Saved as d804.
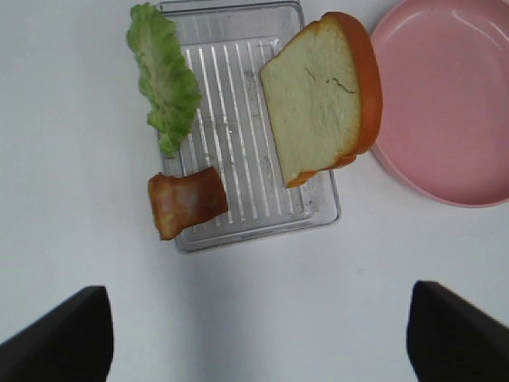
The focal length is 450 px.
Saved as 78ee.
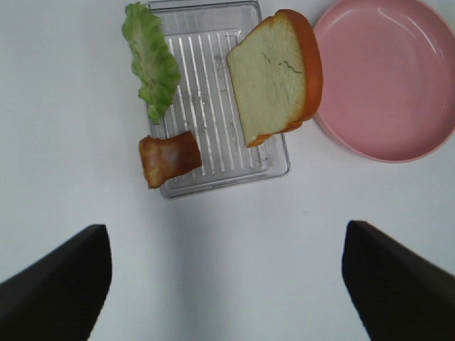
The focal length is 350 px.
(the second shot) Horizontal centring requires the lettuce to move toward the right.
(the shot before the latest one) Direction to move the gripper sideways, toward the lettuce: left.
